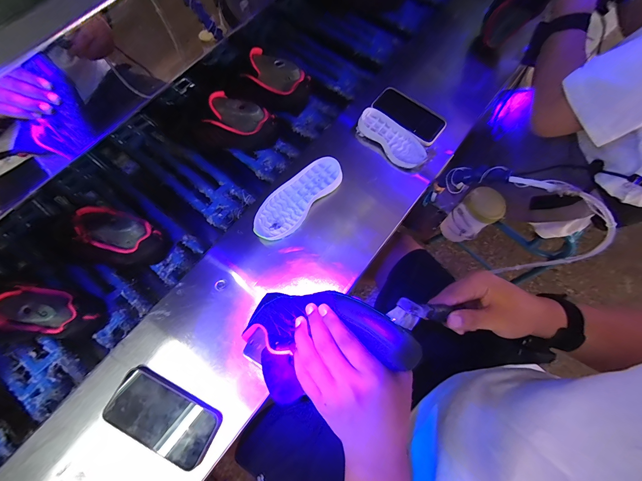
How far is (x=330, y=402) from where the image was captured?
10.99 inches

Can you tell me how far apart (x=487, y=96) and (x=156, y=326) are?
950 mm

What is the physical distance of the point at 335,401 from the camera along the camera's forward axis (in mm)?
276

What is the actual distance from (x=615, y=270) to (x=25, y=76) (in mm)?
2012

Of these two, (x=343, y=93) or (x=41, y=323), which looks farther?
(x=343, y=93)

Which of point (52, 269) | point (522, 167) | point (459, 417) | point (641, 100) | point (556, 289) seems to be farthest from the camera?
point (556, 289)

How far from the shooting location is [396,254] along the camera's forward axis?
2.404 ft

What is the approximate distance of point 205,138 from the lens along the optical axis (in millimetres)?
611

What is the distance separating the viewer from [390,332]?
0.911ft

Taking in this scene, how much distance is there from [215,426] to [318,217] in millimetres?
579

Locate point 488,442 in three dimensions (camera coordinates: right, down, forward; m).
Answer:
(0.184, 0.222, 0.312)

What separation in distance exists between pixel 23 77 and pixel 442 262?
1381 millimetres

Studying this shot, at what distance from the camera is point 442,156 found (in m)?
0.58

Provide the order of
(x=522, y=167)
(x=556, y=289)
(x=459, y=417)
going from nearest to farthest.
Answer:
(x=459, y=417) → (x=522, y=167) → (x=556, y=289)

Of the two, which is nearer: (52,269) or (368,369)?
(368,369)

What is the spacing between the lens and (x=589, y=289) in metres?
1.26

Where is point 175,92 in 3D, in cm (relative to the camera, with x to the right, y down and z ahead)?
(-35.7, -36.4, 70.1)

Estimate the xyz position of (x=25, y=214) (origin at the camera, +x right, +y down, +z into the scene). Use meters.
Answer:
(-0.617, -0.054, 0.595)

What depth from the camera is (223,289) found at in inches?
19.67

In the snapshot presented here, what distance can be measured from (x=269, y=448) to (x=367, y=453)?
1.095 feet

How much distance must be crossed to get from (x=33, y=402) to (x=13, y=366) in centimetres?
8.4

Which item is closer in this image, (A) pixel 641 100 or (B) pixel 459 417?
(B) pixel 459 417
